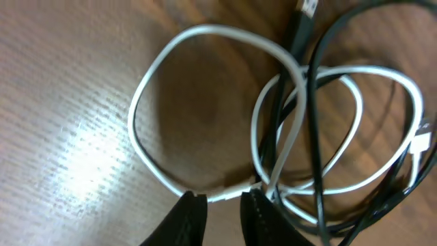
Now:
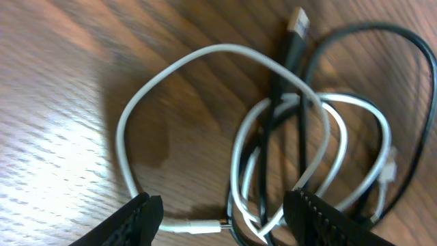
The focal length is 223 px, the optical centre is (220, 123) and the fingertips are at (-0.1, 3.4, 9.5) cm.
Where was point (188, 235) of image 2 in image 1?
[223, 201]
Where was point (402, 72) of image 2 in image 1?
out of view
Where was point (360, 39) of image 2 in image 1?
[382, 12]
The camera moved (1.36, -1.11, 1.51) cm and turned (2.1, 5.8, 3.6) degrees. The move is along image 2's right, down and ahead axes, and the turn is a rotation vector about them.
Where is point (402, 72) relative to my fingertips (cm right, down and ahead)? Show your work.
Match in image 1: out of view, so can't triangulate
Depth by eye: about 15.2 cm
Right of the camera: about 12.6 cm
Down from the camera: about -3.6 cm
From the fingertips = (right, down, depth) - fingertips = (12.6, -3.6, 15.2) - (-0.1, 3.4, 9.5) = (12.7, -7.0, 5.7) cm
Between the fingers? no
